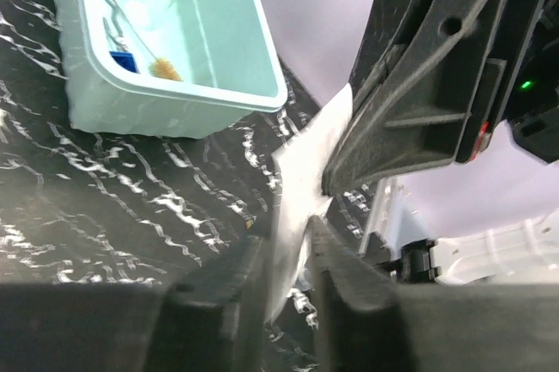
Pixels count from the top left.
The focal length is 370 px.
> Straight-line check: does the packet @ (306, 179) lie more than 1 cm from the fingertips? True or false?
true
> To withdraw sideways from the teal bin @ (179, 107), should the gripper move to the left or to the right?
right
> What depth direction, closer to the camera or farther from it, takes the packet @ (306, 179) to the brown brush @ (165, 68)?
farther
